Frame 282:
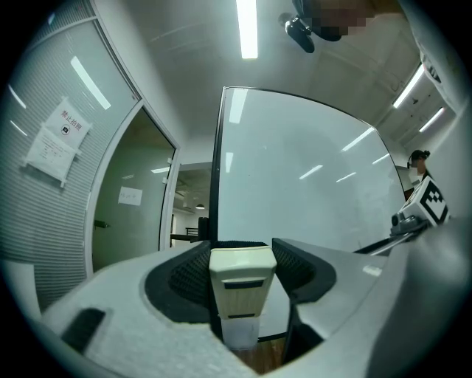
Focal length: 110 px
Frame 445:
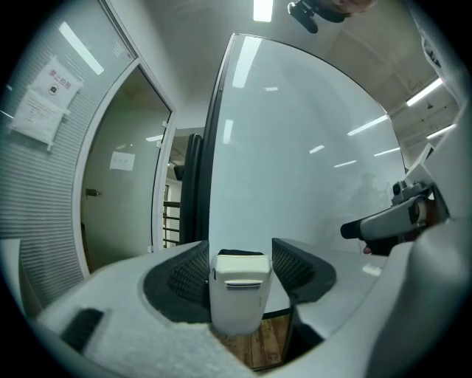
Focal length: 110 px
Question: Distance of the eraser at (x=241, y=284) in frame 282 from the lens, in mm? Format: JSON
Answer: {"answer_mm": 64}

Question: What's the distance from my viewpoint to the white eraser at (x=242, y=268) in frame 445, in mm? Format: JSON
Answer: {"answer_mm": 89}

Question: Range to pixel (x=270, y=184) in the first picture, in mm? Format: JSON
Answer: {"answer_mm": 261}

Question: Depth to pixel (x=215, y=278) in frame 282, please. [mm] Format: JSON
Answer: {"answer_mm": 66}

